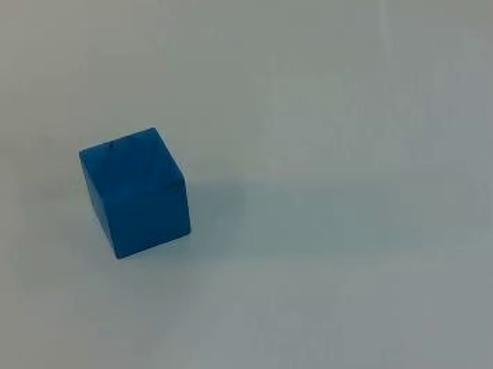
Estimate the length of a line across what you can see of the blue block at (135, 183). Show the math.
Physical size ≈ 6.8 cm
Endpoints: (120, 138), (156, 246)
Apparent size = √((156 − 120)² + (246 − 138)²) = 114 px
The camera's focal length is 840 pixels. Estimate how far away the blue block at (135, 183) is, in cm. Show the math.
Depth = focal length × physical size / apparent size = 840 × 6.8 / 114 = 50.1 cm
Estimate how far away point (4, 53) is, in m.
0.650
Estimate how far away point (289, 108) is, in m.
0.591
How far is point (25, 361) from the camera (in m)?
0.465
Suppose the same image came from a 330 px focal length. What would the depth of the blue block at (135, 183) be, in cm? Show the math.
Depth = focal length × physical size / apparent size = 330 × 6.8 / 114 = 19.7 cm
